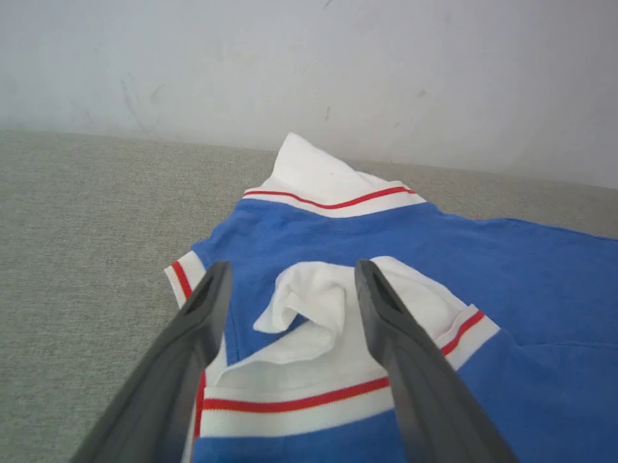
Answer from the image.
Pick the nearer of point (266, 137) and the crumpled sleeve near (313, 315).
The crumpled sleeve near (313, 315).
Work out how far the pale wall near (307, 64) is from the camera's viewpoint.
Approximately 0.398 meters.
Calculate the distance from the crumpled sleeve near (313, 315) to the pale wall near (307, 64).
Approximately 0.348 meters.
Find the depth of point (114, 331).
Approximately 0.167 meters.
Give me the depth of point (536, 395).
Approximately 0.182 meters.
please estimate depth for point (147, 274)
Approximately 0.195 meters.
